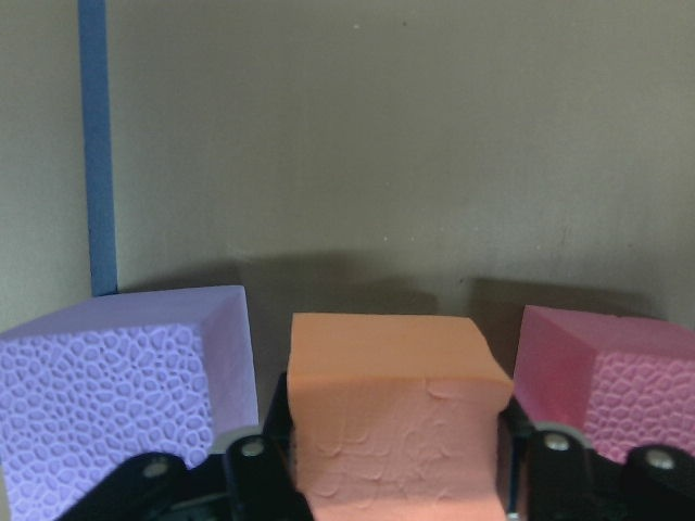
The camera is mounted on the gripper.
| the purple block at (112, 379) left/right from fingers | 3 inches to the left |
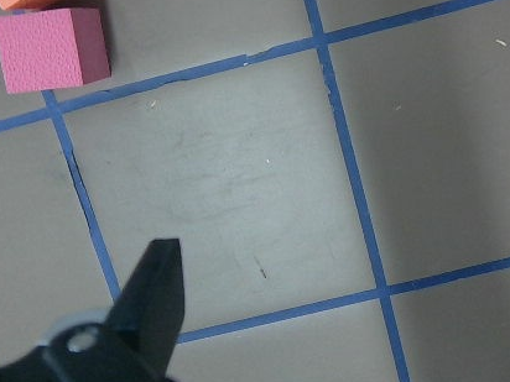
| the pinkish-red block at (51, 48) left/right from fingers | 9 inches to the left |
